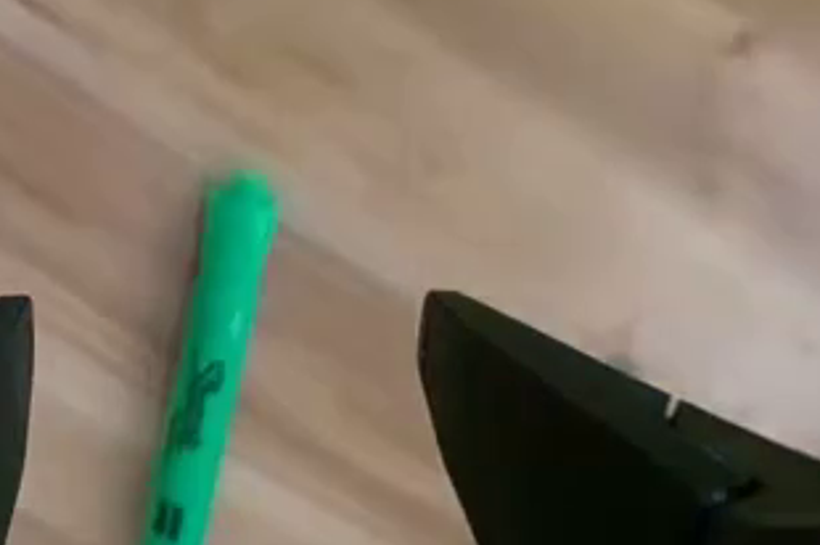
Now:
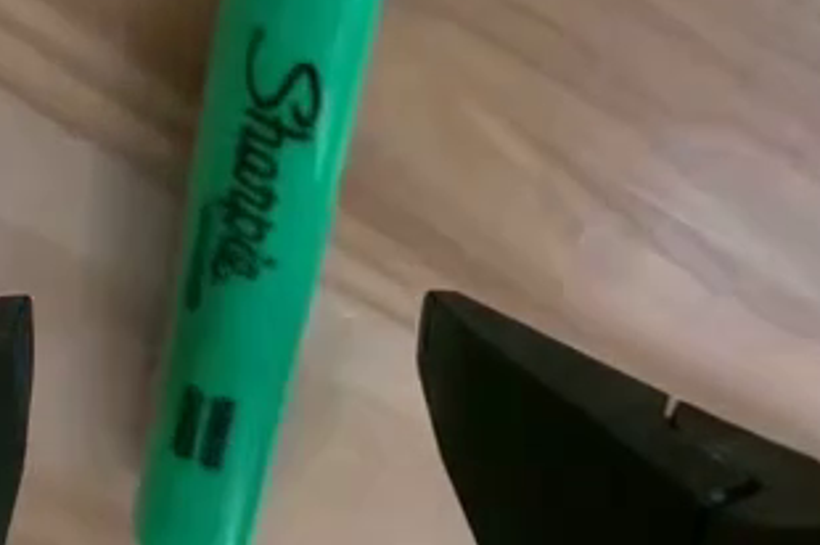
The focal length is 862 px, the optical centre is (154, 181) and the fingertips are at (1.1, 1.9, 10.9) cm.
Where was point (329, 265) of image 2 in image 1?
[231, 446]
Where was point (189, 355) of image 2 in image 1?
[163, 483]
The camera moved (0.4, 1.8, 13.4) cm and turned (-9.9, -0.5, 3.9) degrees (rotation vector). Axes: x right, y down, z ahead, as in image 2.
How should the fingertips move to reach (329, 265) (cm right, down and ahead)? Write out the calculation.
Same point in image 1: (231, 446)
Lens distortion: small
Without the rotation = (231, 446) rotated by (9.9, 0.5, -3.9) degrees = (248, 284)
Disparity in x = 248 - 329 = -81 px
Pixels from centre = 248 - 154 = 94 px
Depth = (focal length * move right - pixels from centre * move ahead) / disparity = (862 * 0.4 - 94 * 13.4) / (-81) = (344.8 - 1259.6) / (-81) = -914.8 / (-81) = 11.3 cm
Right of the camera = (x - centre x) * depth / focal length = (329 - 154) * 11.3 / 862 = 2.3 cm
Down from the camera = (y - centre y) * depth / focal length = (265 - 181) * 11.3 / 862 = 1.1 cm
Offset = (right, down, depth) - fingertips = (2.3, 1.1, 11.3) - (1.1, 1.9, 10.9) = (1.2, -0.8, 0.4) cm
Between the fingers? maybe
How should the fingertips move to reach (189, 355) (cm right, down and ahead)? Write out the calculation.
Same point in image 1: (163, 483)
Lens distortion: small
Without the rotation = (163, 483) rotated by (9.9, 0.5, -3.9) degrees = (185, 322)
Disparity in y = 322 - 355 = -33 px
Pixels from centre = 322 - 181 = 141 px
Depth = (focal length * move down - pixels from centre * move ahead) / disparity = (862 * 1.8 - 141 * 13.4) / (-33) = (1551.6 - 1889.4) / (-33) = -337.8 / (-33) = 10.2 cm
Right of the camera = (x - centre x) * depth / focal length = (189 - 154) * 10.2 / 862 = 0.4 cm
Down from the camera = (y - centre y) * depth / focal length = (355 - 181) * 10.2 / 862 = 2.1 cm
Offset = (right, down, depth) - fingertips = (0.4, 2.1, 10.2) - (1.1, 1.9, 10.9) = (-0.7, 0.2, -0.7) cm
Between the fingers? yes
